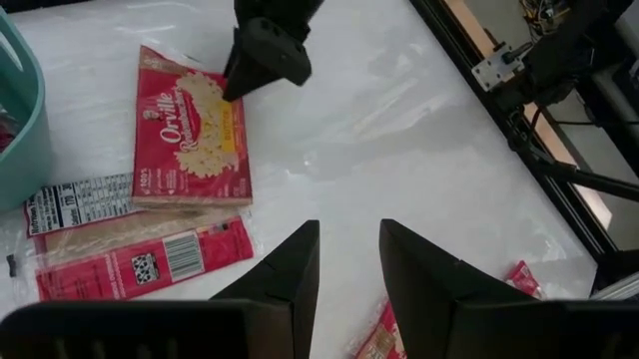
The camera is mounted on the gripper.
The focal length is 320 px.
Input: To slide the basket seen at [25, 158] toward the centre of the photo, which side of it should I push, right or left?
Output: Left.
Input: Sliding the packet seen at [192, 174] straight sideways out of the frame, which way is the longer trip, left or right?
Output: Right.
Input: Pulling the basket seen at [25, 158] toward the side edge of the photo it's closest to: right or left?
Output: Left.
